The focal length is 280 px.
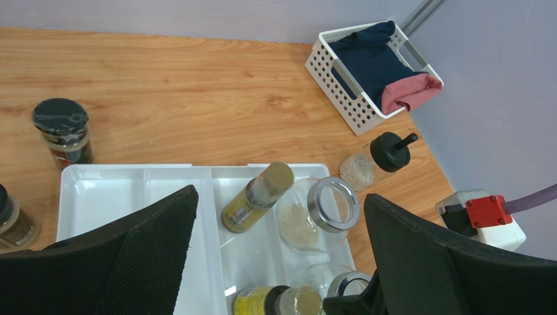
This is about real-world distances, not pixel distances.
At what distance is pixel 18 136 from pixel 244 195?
0.904 feet

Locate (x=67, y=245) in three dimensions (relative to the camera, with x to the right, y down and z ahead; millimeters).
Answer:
(-57, 23, 74)

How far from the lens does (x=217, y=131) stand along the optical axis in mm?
447

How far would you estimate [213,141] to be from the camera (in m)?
0.436

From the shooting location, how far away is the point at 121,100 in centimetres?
40.2

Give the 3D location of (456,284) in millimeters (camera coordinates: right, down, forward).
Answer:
(44, 32, 72)

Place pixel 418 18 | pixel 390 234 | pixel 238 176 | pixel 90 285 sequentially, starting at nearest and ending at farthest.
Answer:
1. pixel 90 285
2. pixel 390 234
3. pixel 238 176
4. pixel 418 18

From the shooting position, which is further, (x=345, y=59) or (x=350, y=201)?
(x=345, y=59)

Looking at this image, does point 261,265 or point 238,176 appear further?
point 238,176

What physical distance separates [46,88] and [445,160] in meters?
0.805

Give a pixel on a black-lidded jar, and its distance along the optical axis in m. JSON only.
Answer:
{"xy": [62, 131], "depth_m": 0.254}

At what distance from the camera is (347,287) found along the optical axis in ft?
0.988

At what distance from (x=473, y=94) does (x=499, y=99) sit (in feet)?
0.170

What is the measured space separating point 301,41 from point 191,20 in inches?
10.02

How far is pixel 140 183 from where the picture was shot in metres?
0.362

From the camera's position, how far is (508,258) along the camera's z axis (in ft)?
0.215

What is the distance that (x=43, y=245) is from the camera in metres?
0.295

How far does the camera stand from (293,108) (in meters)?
0.540
